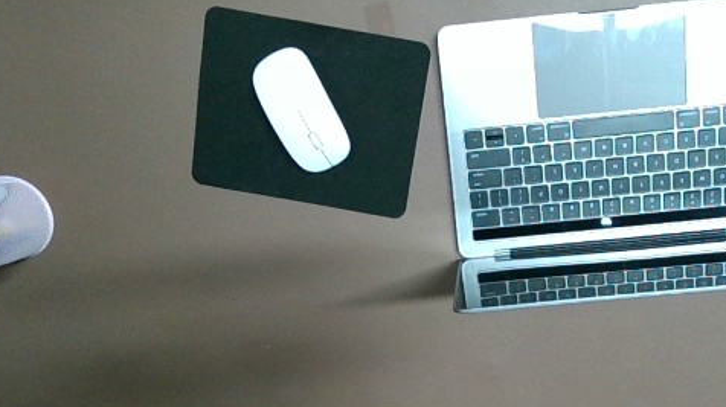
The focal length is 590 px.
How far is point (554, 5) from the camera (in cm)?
52.2
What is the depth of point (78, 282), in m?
0.585
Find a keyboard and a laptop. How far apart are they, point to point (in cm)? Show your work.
Keyboard: at (615, 166), depth ≈ 54.5 cm
Laptop: at (615, 133), depth ≈ 53.8 cm
Gap across the image ≈ 3.0 cm
Depth gap = 54.5 - 53.8 = 0.7 cm
Total distance = √(gap across the image² + depth gap²) = √(3.0² + 0.7²) = 3.1 cm
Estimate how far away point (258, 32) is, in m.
0.531
